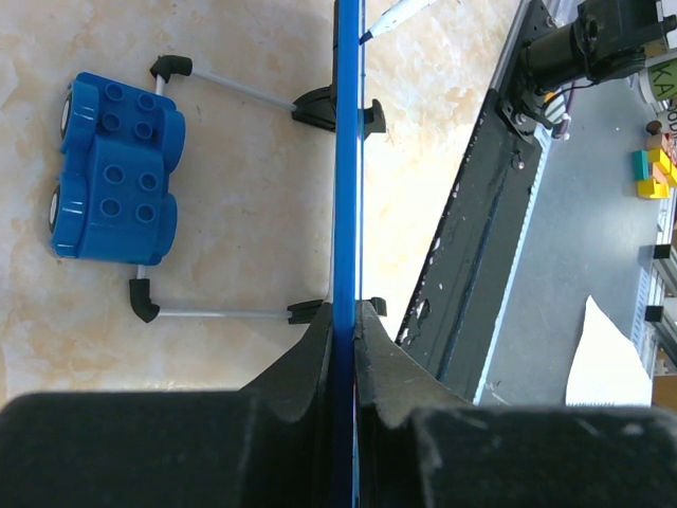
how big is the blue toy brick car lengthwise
3.6 inches

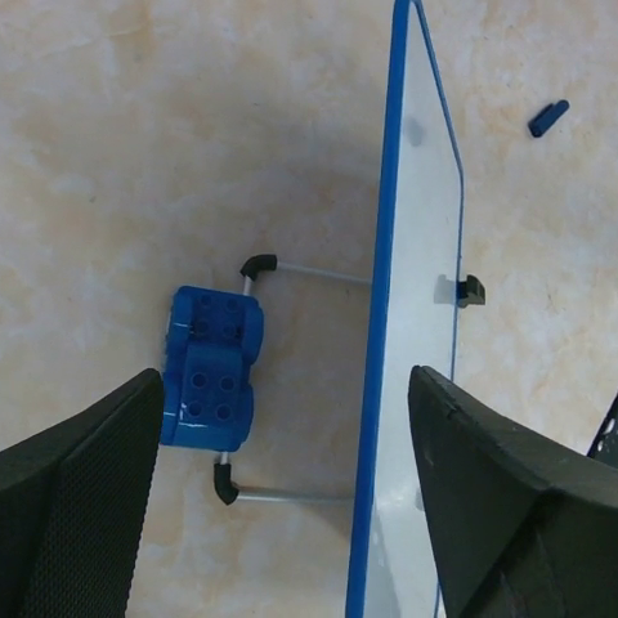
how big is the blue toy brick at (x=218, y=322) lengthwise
3.5 inches

